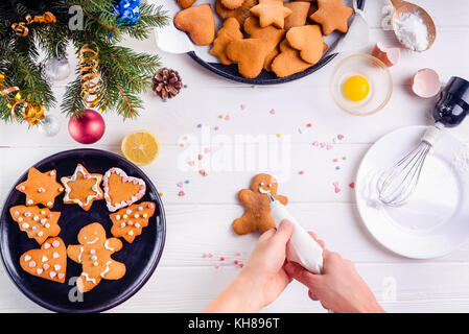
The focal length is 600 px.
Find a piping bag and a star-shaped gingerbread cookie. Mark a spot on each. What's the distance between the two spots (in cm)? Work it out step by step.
Piping bag: pixel (298, 240), depth ≈ 81.7 cm
Star-shaped gingerbread cookie: pixel (41, 188), depth ≈ 88.7 cm
Offset across the image ≈ 37.6 cm
Depth offset = 88.7 - 81.7 = 7.0 cm
Straight-line distance = √(offset across the image² + depth offset²) = √(37.6² + 7.0²) = 38.2 cm
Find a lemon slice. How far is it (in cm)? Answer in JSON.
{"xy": [140, 147], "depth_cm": 91.0}
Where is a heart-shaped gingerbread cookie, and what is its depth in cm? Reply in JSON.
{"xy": [47, 260], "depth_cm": 88.6}
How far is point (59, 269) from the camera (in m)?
0.886
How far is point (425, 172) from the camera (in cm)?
93.9
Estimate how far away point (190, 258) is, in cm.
93.5
